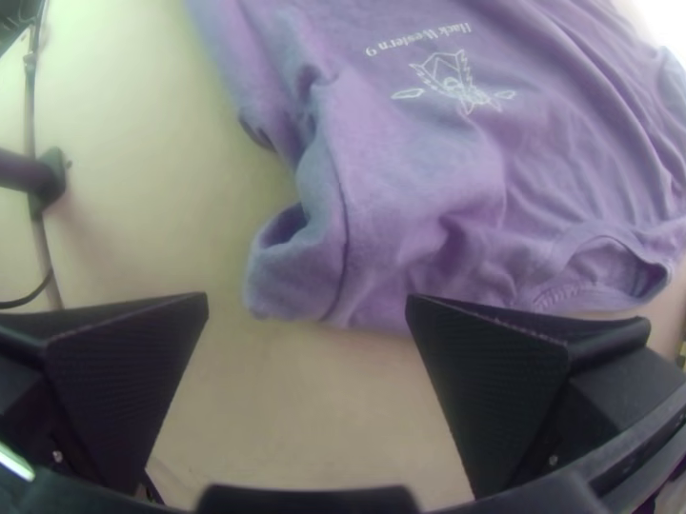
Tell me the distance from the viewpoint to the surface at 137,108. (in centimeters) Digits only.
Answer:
18
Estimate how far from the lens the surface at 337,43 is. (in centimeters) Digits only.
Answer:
18
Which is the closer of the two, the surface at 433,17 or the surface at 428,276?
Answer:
surface at 428,276
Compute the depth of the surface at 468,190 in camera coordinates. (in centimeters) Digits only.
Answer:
15
